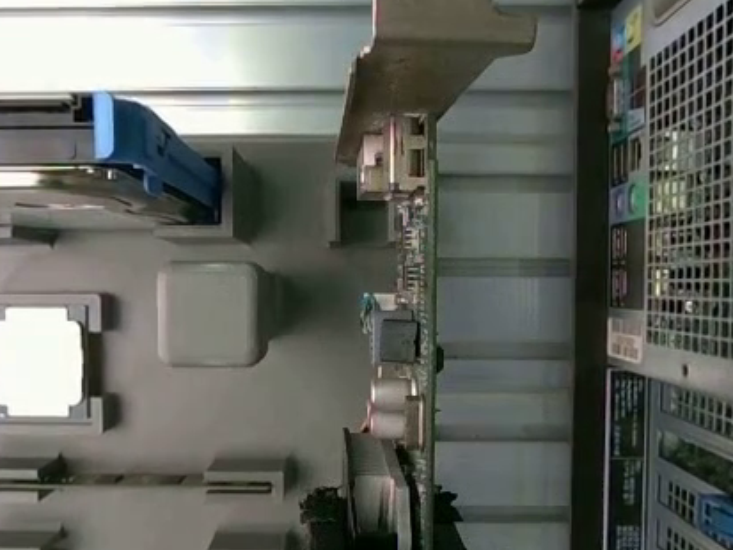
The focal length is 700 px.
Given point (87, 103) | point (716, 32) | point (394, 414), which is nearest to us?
point (394, 414)

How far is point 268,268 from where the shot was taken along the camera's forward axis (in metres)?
0.330

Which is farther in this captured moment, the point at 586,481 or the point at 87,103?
the point at 586,481

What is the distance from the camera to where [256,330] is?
0.191 m

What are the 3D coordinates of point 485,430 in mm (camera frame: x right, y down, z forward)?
(57, 75, 335)

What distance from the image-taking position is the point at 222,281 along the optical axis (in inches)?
7.43

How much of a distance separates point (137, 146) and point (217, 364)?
6.1cm

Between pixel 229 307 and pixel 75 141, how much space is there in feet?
0.192

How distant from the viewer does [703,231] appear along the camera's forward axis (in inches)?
9.31

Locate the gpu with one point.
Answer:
(416, 288)

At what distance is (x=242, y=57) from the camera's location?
0.337 m

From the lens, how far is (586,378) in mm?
320

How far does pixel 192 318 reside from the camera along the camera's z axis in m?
0.188

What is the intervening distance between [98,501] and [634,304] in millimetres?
260

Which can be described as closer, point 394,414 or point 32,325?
point 394,414

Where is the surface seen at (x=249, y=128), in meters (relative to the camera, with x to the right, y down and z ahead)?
(-0.056, -0.070, 0.337)

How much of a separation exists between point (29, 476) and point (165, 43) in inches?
8.32

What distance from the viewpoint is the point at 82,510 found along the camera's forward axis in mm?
325
